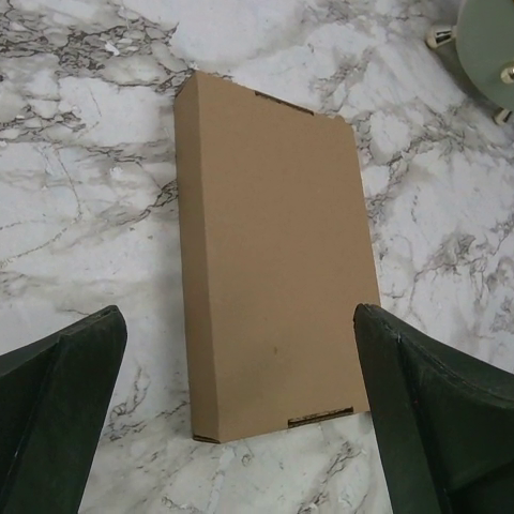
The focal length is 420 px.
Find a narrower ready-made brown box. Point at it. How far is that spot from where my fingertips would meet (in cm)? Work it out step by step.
Where the fingertips would meet: pixel (239, 314), depth ≈ 14.9 cm
Narrower ready-made brown box: pixel (278, 267), depth ≈ 23.8 cm
Forward = object depth − fingertip depth = 23.8 − 14.9 = 8.9 cm
Right of the fingertips ≈ 1.8 cm
Down from the fingertips ≈ -1.6 cm
Straight-line distance = √(forward² + right² + down²) = √(8.9² + 1.8² + (-1.6)²) = 9.2 cm
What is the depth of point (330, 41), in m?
0.381
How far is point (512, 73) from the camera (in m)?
0.468
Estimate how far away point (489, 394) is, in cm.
6.9
